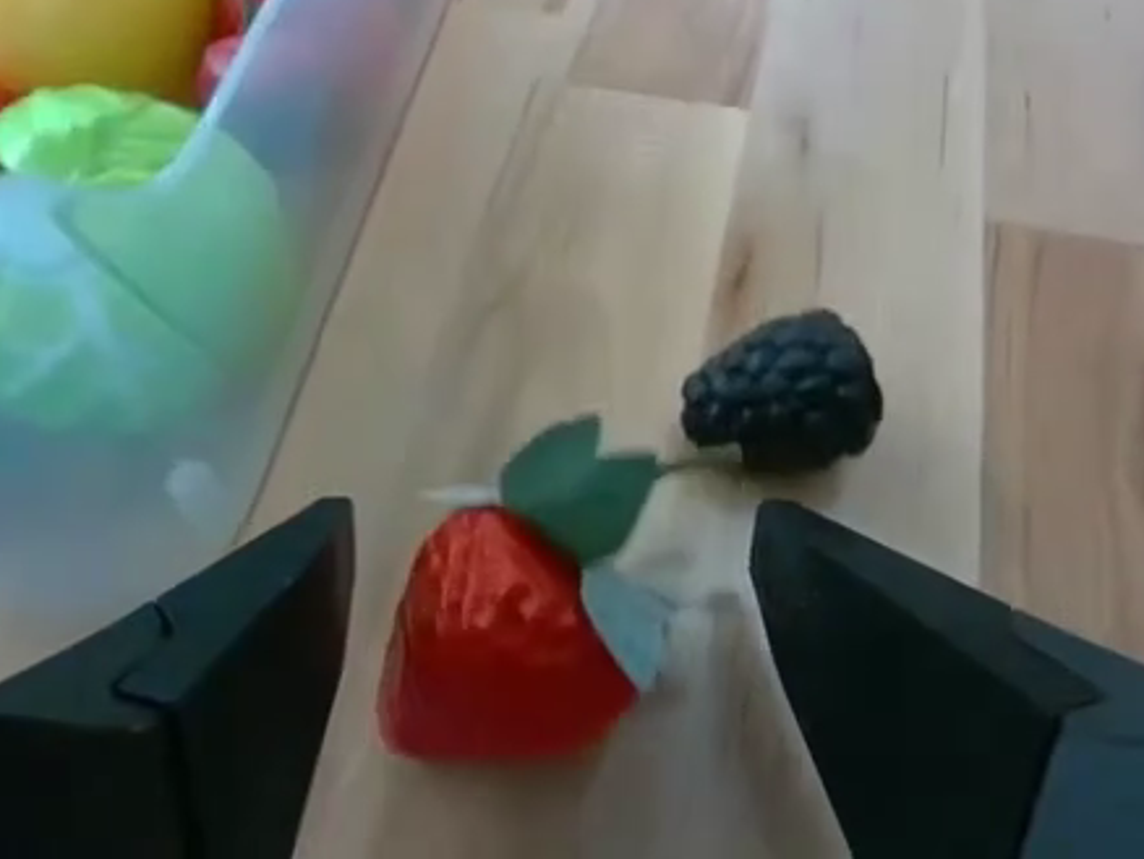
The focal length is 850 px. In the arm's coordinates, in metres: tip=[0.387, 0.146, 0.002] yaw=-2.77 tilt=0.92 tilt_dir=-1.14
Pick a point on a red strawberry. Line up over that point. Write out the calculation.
Red strawberry: pixel (494, 635)
Where the gripper would land: (573, 545)
Gap right in the image ≈ -0.009 m
Gap up in the image ≈ -0.015 m
Image right, in the arm's axes = (cos(yaw), sin(yaw)) = (cos(-2.77), sin(-2.77)) = (-0.932, -0.363)
Image up, in the arm's axes = (-sin(yaw), cos(yaw)) = (0.363, -0.932)
Move = gap right × image right + gap up × image up = -0.009 × (-0.932, -0.363) + (-0.015) × (0.363, -0.932) = (0.003, 0.017) m
Goal = tip + move = (0.387, 0.146) + (0.003, 0.017) = (0.390, 0.163) m
Length of the move = √(0.003² + 0.017²) = 0.017 m
Lined up to begin with (within 0.02 m)? 0.017 < 0.02, so yes
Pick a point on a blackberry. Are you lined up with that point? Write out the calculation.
Blackberry: pixel (779, 390)
Where the gripper would land: (573, 545)
Gap right in the image ≈ 0.029 m
Gap up in the image ≈ 0.020 m
Image right, in the arm's axes = (cos(yaw), sin(yaw)) = (cos(-2.77), sin(-2.77)) = (-0.932, -0.363)
Image up, in the arm's axes = (-sin(yaw), cos(yaw)) = (0.363, -0.932)
Move = gap right × image right + gap up × image up = 0.029 × (-0.932, -0.363) + 0.020 × (0.363, -0.932) = (-0.020, -0.029) m
Goal = tip + move = (0.387, 0.146) + (-0.020, -0.029) = (0.367, 0.117) m
Length of the move = √((-0.020)² + (-0.029)²) = 0.035 m
Lined up (within 0.02 m)? 0.035 ≥ 0.02, so no
